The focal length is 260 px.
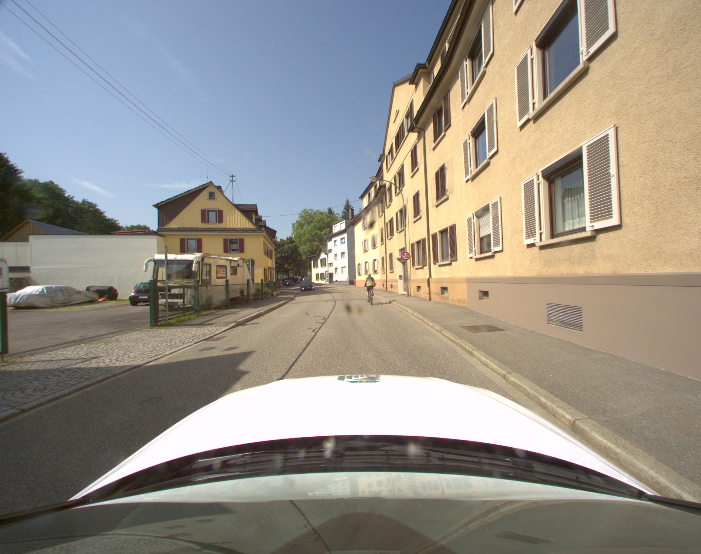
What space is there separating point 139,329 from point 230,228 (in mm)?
16665

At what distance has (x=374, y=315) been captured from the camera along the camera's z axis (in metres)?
10.2

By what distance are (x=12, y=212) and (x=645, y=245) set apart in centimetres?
5760

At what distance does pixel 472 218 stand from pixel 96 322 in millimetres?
15016

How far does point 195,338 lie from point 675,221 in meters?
10.4

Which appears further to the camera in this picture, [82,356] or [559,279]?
[82,356]

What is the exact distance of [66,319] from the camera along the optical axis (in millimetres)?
11116

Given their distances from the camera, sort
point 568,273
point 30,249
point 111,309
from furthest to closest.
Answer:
point 30,249 → point 111,309 → point 568,273

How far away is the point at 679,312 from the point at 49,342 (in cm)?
1309

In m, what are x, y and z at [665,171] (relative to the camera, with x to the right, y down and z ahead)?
(3.98, -1.32, 3.37)

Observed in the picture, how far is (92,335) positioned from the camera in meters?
8.18

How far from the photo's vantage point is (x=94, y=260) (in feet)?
68.3

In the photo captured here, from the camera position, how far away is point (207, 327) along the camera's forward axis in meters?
9.40

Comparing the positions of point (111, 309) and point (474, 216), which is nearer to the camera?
point (474, 216)

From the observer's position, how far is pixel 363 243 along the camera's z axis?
3389 centimetres

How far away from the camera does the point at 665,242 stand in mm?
3422

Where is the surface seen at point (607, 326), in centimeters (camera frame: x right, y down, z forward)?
(406, 82, 423)

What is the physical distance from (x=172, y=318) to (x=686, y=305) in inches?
526

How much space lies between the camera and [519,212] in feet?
21.7

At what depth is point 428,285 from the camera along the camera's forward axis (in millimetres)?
13854

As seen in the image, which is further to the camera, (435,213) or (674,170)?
(435,213)

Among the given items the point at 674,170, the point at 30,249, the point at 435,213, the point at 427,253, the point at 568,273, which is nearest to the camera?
the point at 674,170

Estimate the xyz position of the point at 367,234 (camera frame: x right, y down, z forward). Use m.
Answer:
(1.53, -4.92, 32.09)
